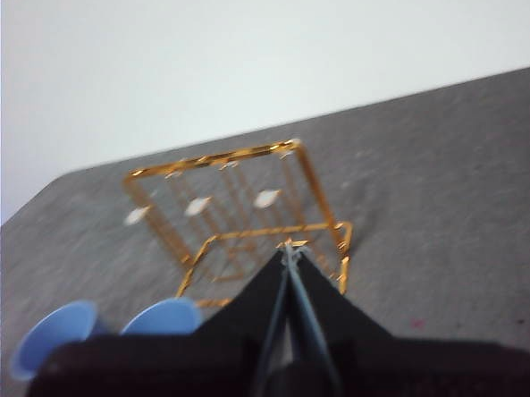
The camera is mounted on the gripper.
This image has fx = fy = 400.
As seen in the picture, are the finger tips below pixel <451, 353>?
No

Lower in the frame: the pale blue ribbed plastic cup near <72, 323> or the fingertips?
The pale blue ribbed plastic cup near <72, 323>

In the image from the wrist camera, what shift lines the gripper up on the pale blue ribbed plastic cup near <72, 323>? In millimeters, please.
Left by 230 mm; down by 220 mm

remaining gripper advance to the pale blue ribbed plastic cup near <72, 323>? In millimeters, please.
227 mm

